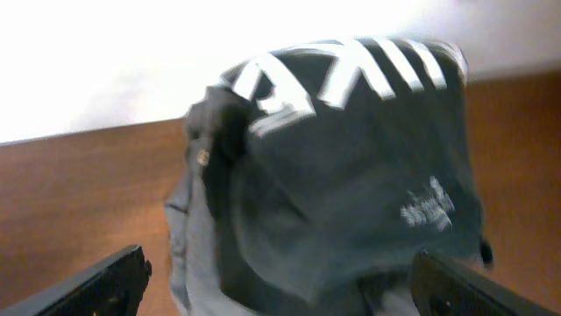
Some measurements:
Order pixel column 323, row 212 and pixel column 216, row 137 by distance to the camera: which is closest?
Pixel column 323, row 212.

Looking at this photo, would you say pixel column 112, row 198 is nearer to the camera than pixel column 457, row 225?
No.

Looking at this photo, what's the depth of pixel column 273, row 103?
Approx. 23.6 cm.

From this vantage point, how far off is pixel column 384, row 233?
Approx. 20.6 cm.

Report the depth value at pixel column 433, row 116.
Approx. 23.4 cm.

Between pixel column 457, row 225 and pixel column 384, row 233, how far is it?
Approx. 5.9 cm.

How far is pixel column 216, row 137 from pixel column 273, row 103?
Approx. 8.1 cm.

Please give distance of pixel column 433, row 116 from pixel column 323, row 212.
Approx. 12.4 cm.

